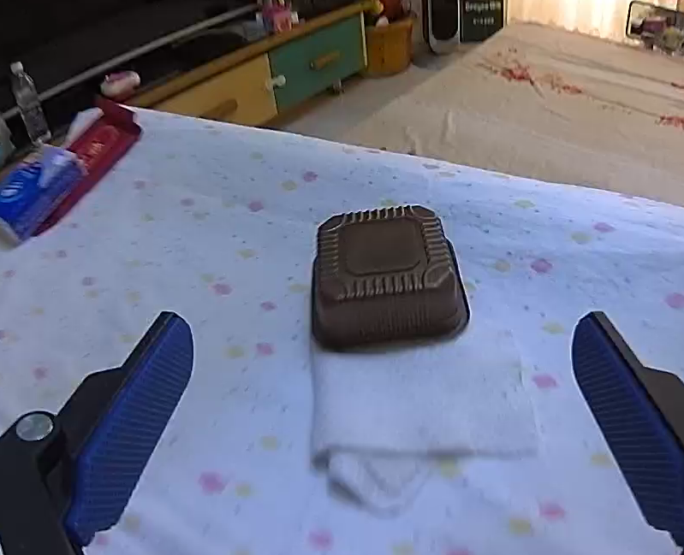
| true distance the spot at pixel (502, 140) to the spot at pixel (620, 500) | 130.5 centimetres. |
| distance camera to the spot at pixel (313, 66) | 180.7 centimetres. |
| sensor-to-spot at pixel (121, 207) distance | 34.0 centimetres. |
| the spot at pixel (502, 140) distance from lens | 134.6 centimetres. |
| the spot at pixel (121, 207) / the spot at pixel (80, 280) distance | 6.8 centimetres. |
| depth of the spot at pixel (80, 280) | 29.5 centimetres. |
